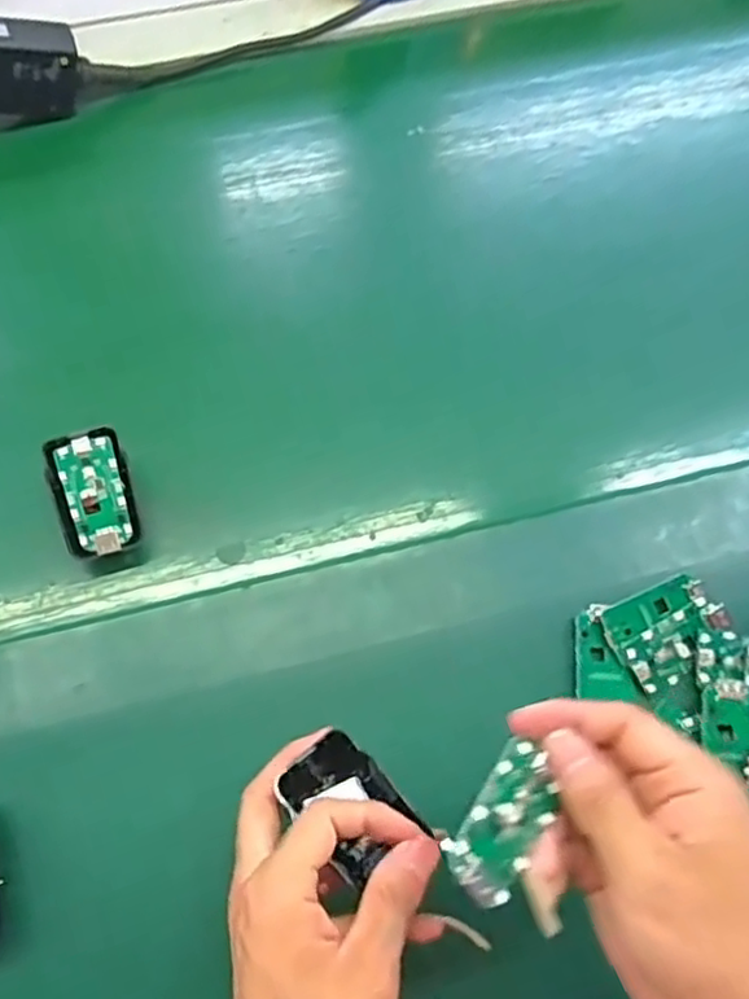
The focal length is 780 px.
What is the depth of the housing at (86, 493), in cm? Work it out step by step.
Edge pixels: (77, 434), (109, 557)
Physical size: about 7.1 cm
Size in the image = sqrt((109 - 77)^2 + (557 - 434)^2) = 127 px
Distance from the camera = focal length * physical size / size in the image = 780 * 7.1 / 127 = 43.6 cm
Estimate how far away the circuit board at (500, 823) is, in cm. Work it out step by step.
Edge pixels: (546, 755), (460, 887)
Physical size: about 6.0 cm
Size in the image = sqrt((546 - 460)^2 + (887 - 755)^2) = 158 px
Distance from the camera = focal length * physical size / size in the image = 780 * 6.0 / 158 = 29.6 cm
